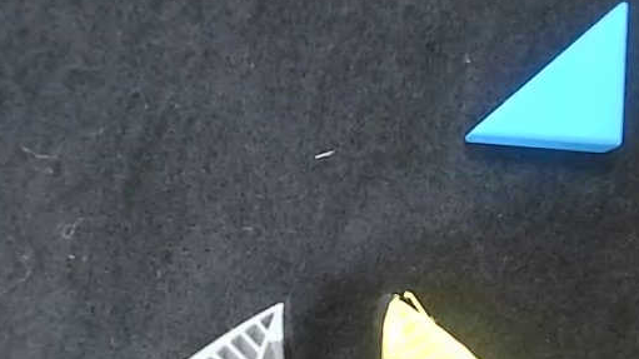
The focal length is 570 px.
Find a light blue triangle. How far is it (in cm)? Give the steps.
Position in the image: (567, 93)
Edges: (543, 67), (613, 149)
Apparent size = sqrt((613 - 543)^2 + (149 - 67)^2) = 108 px
True size: about 2.4 cm
Depth = focal length * true size / apparent size = 570 * 2.4 / 108 = 12.7 cm
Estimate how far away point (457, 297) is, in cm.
13.5
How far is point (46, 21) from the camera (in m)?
0.13
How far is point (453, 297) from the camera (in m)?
0.14
